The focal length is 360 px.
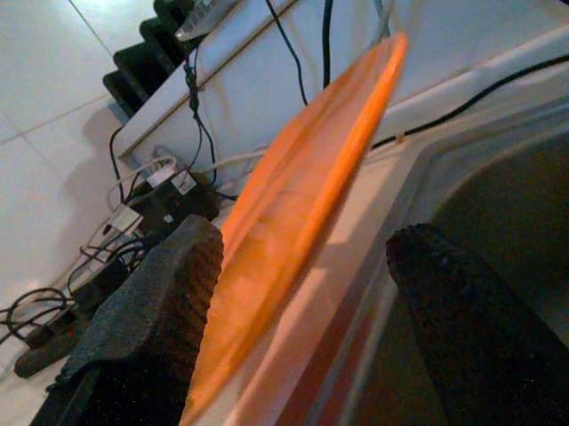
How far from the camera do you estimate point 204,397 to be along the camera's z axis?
0.089 metres

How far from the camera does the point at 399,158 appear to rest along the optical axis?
15.22 inches

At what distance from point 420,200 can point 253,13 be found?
0.981 feet

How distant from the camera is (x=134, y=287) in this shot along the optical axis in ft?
0.223

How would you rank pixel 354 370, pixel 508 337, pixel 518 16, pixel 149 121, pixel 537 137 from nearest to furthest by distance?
pixel 508 337 → pixel 354 370 → pixel 537 137 → pixel 518 16 → pixel 149 121

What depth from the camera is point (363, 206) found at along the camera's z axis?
13.64 inches

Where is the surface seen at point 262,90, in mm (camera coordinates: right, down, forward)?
(-30, -168, 499)

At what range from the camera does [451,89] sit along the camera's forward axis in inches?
14.82

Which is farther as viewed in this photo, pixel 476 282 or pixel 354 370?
pixel 354 370

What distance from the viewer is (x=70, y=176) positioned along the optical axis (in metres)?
0.739

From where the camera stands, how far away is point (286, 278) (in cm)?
8.7

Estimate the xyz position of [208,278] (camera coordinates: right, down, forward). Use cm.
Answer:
(-1.8, 1.6, 8.5)

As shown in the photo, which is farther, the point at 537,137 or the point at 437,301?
the point at 537,137

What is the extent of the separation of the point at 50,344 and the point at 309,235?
23.49 inches

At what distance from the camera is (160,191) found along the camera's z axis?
0.623 metres

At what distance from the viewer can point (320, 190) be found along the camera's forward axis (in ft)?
0.290

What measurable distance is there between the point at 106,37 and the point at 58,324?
0.663 meters

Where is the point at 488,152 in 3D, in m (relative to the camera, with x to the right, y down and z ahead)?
(0.169, -0.048, 0.293)

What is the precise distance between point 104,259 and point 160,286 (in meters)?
0.765

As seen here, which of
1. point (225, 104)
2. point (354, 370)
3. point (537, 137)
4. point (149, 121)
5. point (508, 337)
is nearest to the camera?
point (508, 337)

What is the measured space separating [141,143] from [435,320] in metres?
0.778

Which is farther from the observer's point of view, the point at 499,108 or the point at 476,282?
the point at 499,108

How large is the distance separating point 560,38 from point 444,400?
367 mm
